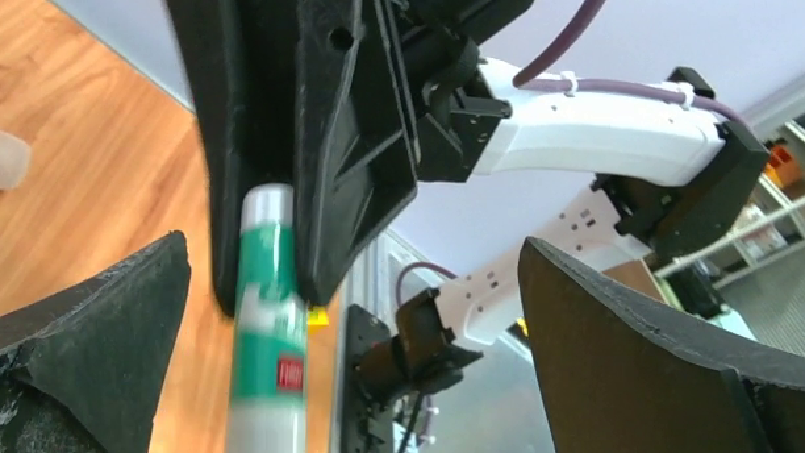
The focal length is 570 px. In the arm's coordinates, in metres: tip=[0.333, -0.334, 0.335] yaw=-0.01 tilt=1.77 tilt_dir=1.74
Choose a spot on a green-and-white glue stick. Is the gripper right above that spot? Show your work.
Green-and-white glue stick: at (266, 427)
Spot straight below the gripper: (328, 269)
Gap right in the picture: about -0.002 m
Gap up in the picture: about -0.039 m
Picture right, in the arm's axes = (cos(yaw), sin(yaw)) = (cos(-0.01), sin(-0.01)) = (1.000, -0.010)
Picture up, in the arm's axes = (-sin(yaw), cos(yaw)) = (0.010, 1.000)
Move = gap right * picture right + gap up * picture up = -0.002 * (1.000, -0.010) + (-0.039) * (0.010, 1.000) = (-0.002, -0.039) m
Target = tip + move = (0.333, -0.334) + (-0.002, -0.039) = (0.331, -0.373) m
Length of the move = sqrt((-0.002)^2 + (-0.039)^2) = 0.039 m
Lined up (within 0.02 m)? 0.039 >= 0.02, so no
